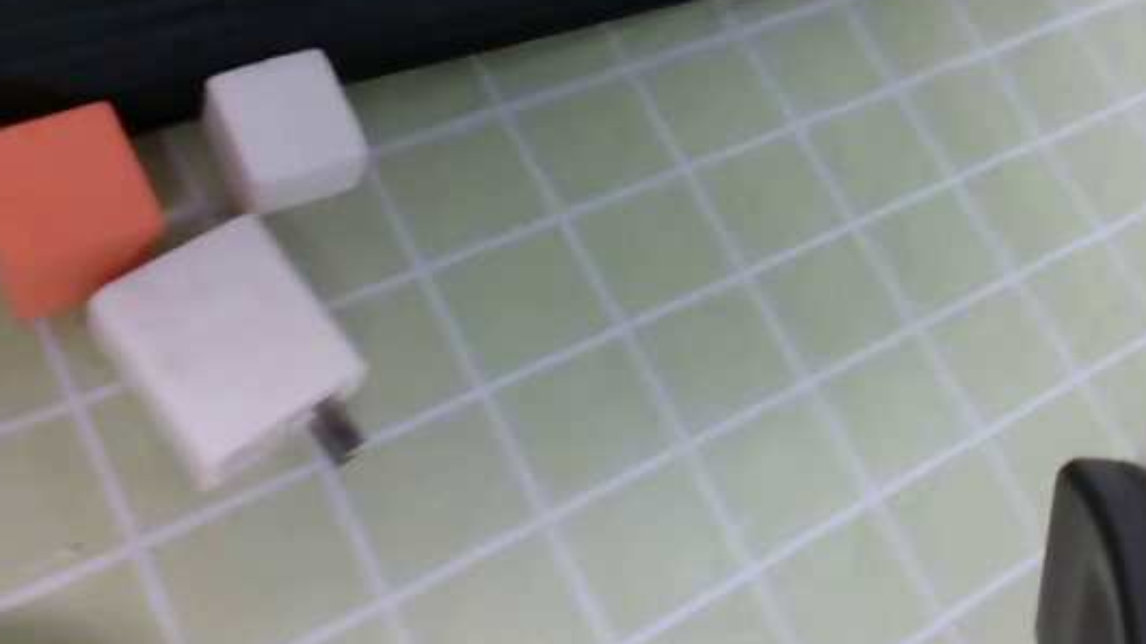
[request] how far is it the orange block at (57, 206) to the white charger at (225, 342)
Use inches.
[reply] Approximately 2.0 in.
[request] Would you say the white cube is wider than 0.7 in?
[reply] Yes.
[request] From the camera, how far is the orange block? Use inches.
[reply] Approximately 12.3 in.
